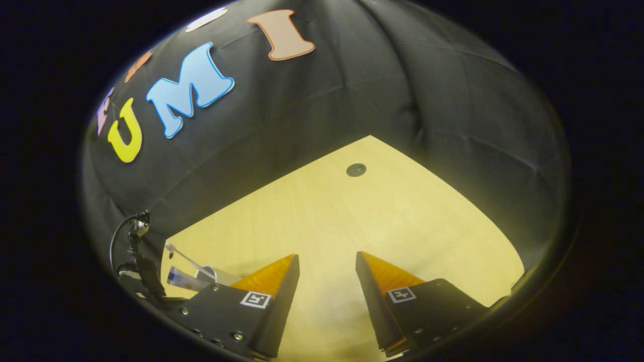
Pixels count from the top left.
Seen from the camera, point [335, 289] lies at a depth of 21.5 cm.
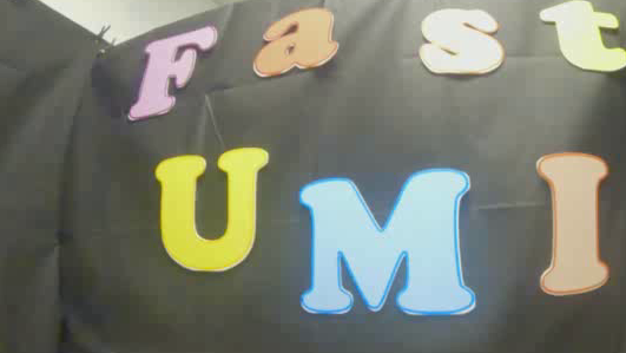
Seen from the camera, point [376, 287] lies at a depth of 61.8 cm.
